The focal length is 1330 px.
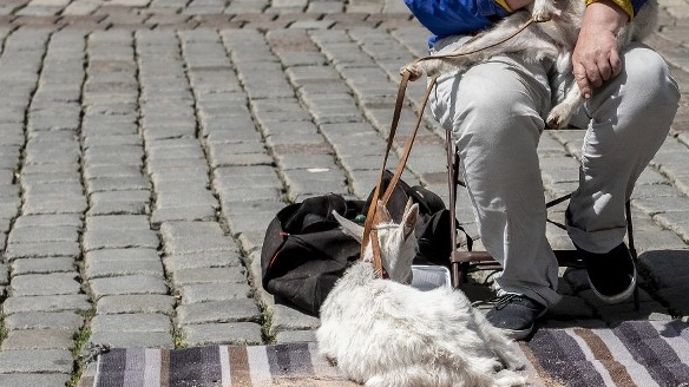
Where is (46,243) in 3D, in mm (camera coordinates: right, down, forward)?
(-1095, 184, 4887)

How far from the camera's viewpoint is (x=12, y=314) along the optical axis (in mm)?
4210

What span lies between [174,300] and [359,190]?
1300 millimetres

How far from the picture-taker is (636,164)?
403 cm

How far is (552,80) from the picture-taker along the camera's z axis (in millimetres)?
4108

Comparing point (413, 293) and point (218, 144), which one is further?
point (218, 144)

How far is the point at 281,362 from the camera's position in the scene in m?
3.77

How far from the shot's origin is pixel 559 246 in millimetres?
4821

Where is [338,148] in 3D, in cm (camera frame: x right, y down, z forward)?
(-3, -21, 604)

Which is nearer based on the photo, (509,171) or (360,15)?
(509,171)

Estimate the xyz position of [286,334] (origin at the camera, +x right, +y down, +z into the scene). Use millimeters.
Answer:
(-178, 429, 4060)

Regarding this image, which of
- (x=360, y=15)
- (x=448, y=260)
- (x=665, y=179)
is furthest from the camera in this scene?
(x=360, y=15)

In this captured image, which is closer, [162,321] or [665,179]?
[162,321]

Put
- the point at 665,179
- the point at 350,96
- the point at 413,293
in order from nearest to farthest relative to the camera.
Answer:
the point at 413,293 → the point at 665,179 → the point at 350,96

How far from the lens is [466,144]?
3885mm

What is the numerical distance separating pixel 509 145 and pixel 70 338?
1437mm

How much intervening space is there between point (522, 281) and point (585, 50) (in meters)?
0.72

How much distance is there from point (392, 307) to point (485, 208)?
611 mm

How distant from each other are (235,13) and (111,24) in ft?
2.74

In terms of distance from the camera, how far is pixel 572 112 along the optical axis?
3.93 meters

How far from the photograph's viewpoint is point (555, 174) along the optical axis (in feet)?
18.7

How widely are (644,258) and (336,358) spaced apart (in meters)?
1.47

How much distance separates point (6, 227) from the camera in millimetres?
5071
